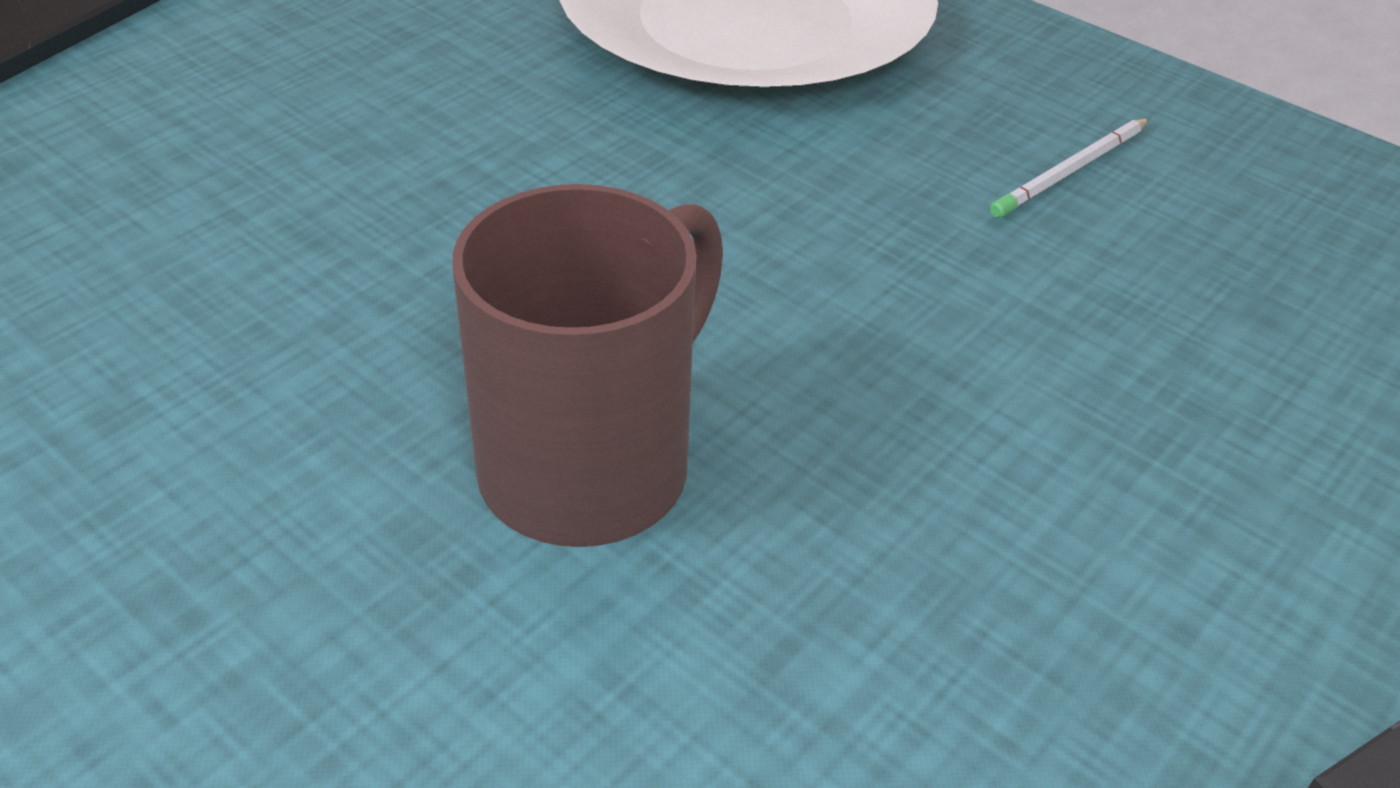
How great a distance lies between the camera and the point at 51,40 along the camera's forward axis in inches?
25.70

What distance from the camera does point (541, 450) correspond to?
0.42 m

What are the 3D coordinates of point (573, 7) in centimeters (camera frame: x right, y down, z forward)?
(-6.2, -19.1, 67.3)

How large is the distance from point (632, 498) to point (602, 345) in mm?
70

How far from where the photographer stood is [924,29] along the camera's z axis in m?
0.67

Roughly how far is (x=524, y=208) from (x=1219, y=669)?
0.856ft

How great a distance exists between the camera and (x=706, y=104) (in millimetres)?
648

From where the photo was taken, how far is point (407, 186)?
23.30 inches

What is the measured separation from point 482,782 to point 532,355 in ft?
0.40

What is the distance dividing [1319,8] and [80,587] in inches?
106.21

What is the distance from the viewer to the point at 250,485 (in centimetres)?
46.4

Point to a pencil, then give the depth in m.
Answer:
(1065, 168), 0.608 m

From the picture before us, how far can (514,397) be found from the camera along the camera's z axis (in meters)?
0.41

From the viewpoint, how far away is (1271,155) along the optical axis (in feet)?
2.08

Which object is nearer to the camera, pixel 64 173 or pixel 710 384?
pixel 710 384

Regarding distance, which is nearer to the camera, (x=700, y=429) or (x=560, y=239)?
(x=560, y=239)

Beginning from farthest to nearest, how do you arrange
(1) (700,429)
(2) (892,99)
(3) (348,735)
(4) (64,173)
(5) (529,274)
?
(2) (892,99)
(4) (64,173)
(1) (700,429)
(5) (529,274)
(3) (348,735)

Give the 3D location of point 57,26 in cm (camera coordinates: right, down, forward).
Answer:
(-30.9, -17.7, 65.6)
